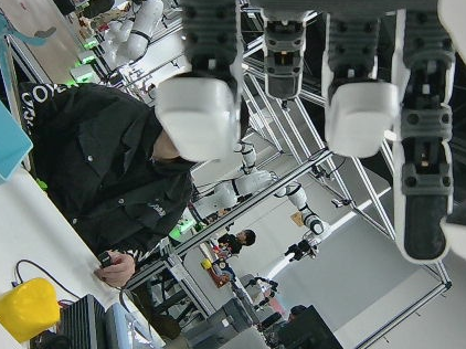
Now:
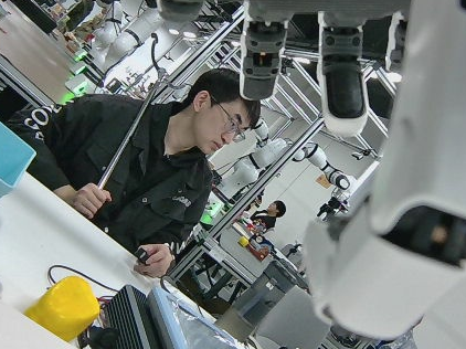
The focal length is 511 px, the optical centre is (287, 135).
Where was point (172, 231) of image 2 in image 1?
[140, 240]
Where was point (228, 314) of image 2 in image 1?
[178, 341]
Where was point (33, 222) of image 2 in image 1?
[12, 211]
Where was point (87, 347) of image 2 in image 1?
out of view
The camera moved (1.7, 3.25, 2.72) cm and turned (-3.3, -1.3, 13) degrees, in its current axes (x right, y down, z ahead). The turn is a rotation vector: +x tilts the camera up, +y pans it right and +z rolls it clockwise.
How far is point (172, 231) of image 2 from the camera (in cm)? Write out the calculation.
In image 1: (140, 240)
Lens distortion: small
With the camera's turn undone = (140, 240) rotated by (3.3, 1.3, -13) degrees = (178, 238)
Parallax in y = 238 − 231 = 7 px, too small to triangulate
Depth by eye ≈ 150.7 cm
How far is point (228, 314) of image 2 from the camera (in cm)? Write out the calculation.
In image 1: (178, 341)
Lens distortion: small
With the camera's turn undone = (178, 341) rotated by (3.3, 1.3, -13) degrees = (237, 324)
Parallax in y = 324 − 314 = 10 px
Pixels from centre = 324 − 135 = 189 px
Depth = (focal length × move down − pixels from centre × move ahead) ÷ parallax = (511 × 3.25 − 189 × 2.72) ÷ 10 = (1660.75 − 514.08) ÷ 10 = 1146.67 ÷ 10 = 114.7 cm
